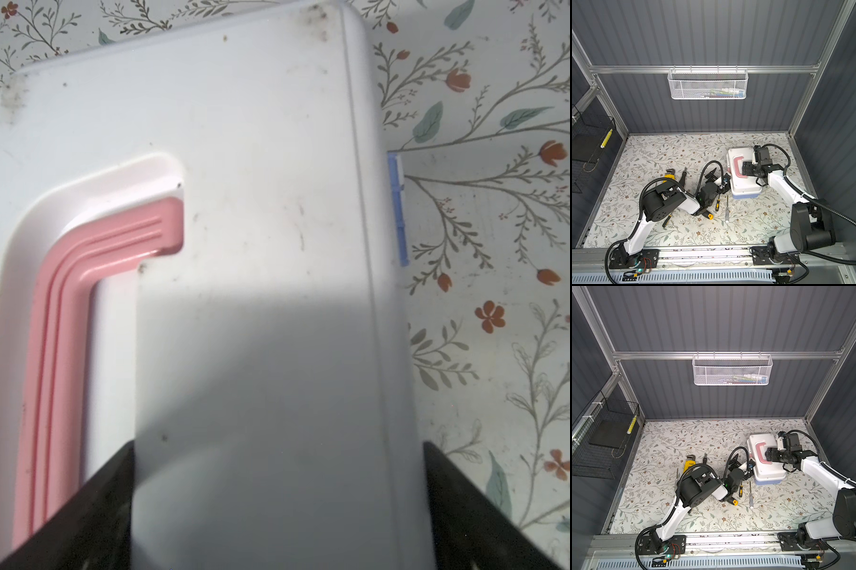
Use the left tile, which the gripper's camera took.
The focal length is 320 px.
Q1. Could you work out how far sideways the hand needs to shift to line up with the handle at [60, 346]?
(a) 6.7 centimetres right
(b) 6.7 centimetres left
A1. b

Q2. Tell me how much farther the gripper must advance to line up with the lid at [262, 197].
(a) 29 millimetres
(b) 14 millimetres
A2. a

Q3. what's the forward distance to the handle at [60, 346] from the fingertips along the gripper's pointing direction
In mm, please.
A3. 18 millimetres

